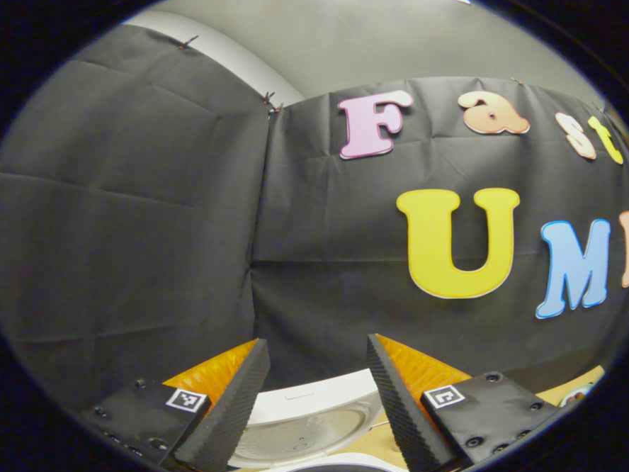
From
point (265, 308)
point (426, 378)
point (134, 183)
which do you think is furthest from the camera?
point (265, 308)

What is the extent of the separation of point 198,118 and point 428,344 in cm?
110.5

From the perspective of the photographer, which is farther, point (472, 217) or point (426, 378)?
point (472, 217)

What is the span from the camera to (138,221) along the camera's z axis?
1.516ft

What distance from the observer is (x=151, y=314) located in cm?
46.1

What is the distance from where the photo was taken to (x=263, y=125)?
980 millimetres

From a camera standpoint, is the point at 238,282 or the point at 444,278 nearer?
the point at 444,278

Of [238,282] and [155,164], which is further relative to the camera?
[238,282]

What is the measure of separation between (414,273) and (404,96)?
0.765 m

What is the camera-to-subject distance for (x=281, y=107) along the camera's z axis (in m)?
1.052

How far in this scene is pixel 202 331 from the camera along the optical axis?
1.963ft

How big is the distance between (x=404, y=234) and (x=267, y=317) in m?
0.565

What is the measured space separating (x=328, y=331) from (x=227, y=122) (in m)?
0.950

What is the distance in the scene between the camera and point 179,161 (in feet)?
1.900

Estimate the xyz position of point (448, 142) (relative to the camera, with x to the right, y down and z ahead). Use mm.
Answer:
(432, -347, 579)

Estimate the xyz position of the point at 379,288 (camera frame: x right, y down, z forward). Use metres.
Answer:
(0.185, 0.168, 0.610)

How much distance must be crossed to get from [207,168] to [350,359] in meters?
0.855

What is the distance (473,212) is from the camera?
51.4cm

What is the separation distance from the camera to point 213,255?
694 millimetres

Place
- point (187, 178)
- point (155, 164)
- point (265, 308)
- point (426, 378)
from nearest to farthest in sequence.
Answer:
point (426, 378) → point (155, 164) → point (187, 178) → point (265, 308)

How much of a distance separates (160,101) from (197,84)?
212mm

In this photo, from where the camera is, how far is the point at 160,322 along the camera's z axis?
479mm

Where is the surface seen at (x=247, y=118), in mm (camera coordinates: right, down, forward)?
(-305, -607, 871)
